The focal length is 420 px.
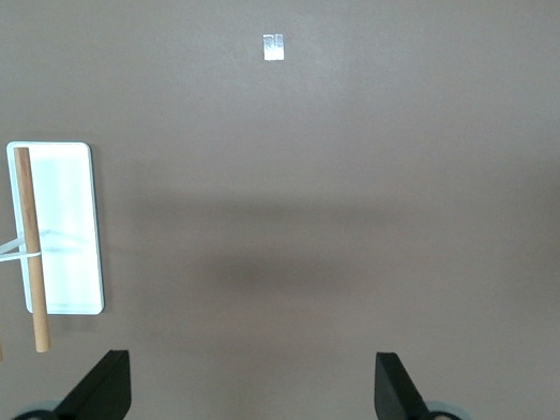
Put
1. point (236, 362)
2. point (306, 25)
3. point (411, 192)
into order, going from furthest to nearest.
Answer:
1. point (236, 362)
2. point (411, 192)
3. point (306, 25)

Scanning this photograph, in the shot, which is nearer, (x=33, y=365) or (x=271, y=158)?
(x=271, y=158)

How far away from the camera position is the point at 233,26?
0.513 m

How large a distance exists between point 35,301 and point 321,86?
0.429 meters

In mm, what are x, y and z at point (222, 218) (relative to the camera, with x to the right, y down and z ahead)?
(-79, 11, 567)

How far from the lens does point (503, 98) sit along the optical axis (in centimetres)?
53.1

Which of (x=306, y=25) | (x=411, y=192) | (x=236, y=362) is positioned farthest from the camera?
(x=236, y=362)

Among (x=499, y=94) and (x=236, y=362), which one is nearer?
(x=499, y=94)

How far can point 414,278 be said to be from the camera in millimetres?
584

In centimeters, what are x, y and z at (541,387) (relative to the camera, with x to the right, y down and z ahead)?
(39.3, 26.6, 62.1)

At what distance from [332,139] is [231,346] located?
1.081 feet

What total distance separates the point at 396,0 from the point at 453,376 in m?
0.532

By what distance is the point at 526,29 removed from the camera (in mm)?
512

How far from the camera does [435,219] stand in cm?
56.6

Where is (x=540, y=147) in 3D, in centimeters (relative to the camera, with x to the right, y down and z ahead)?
(34.5, -8.3, 54.4)

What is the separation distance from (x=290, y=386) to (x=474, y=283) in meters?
0.307

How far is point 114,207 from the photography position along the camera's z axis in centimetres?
56.4

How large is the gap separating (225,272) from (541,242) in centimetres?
44.2

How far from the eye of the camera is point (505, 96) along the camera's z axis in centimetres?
53.0

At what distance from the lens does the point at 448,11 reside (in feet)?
1.667

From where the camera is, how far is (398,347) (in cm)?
60.8

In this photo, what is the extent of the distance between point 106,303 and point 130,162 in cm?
20.8
